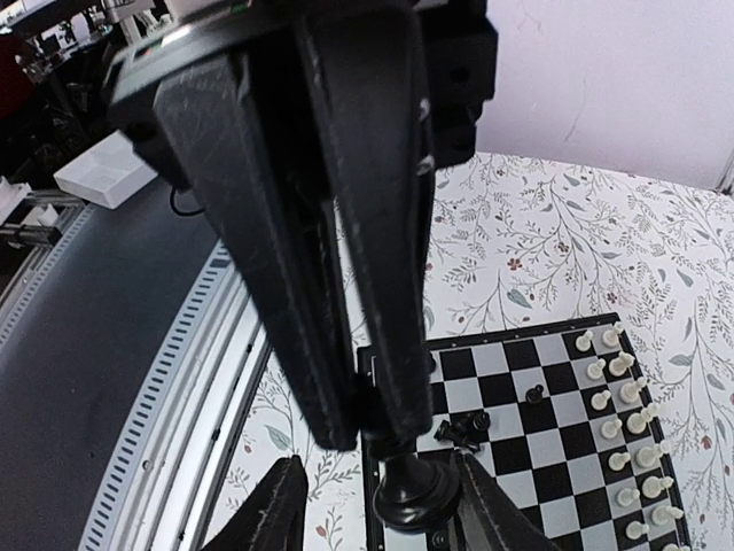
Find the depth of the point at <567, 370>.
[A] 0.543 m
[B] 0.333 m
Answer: B
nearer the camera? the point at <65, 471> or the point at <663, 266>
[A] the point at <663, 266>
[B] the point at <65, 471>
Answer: B
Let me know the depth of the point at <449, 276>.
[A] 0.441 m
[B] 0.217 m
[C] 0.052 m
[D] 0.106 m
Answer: A
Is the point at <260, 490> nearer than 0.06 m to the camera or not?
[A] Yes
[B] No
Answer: B
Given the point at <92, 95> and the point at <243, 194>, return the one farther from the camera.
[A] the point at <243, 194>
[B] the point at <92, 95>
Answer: B
